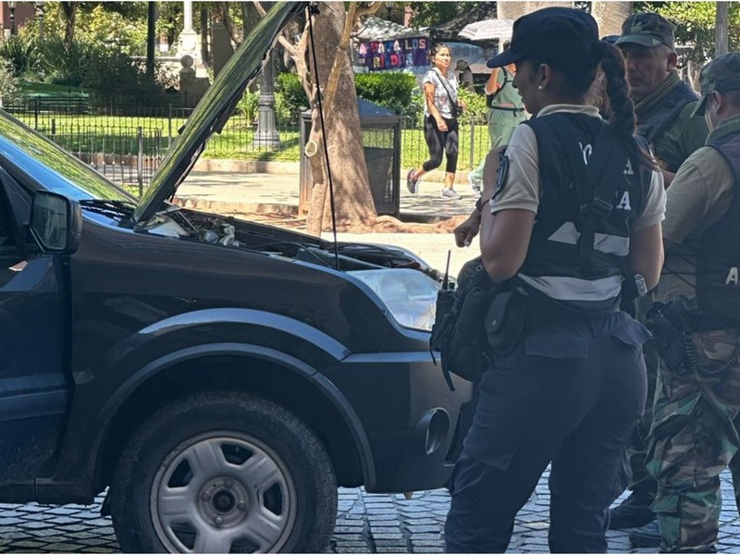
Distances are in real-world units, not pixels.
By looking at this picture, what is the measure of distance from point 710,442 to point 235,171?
61.3 ft

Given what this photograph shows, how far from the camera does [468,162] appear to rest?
22.9 m

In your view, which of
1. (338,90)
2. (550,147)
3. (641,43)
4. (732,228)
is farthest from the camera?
(338,90)

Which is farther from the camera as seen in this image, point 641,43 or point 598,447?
point 641,43

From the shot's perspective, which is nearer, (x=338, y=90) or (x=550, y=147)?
(x=550, y=147)

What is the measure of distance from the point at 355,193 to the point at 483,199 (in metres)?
11.4

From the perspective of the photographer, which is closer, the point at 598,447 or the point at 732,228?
the point at 598,447

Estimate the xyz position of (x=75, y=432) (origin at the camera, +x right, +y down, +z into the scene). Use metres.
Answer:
(-1.00, 0.53, 4.53)

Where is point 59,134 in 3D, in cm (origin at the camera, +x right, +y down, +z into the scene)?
(-499, -230, 2144)

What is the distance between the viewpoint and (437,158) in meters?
17.4

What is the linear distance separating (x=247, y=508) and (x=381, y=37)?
144 feet

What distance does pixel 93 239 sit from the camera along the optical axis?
455 cm

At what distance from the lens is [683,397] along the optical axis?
4.55 meters

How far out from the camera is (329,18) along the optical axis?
14.6 meters

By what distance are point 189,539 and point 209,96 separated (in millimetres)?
1639

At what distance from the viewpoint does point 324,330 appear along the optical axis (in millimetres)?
4564

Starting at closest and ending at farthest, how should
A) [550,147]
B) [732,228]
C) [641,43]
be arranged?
[550,147] < [732,228] < [641,43]

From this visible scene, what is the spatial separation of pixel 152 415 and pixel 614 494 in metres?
1.71

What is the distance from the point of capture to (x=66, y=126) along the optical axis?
72.1 feet

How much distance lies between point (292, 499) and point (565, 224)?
1612 mm

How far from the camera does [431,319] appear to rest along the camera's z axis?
15.6 ft

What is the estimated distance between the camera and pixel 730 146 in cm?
443

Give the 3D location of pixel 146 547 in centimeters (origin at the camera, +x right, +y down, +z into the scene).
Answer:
(-77, 93, 457)
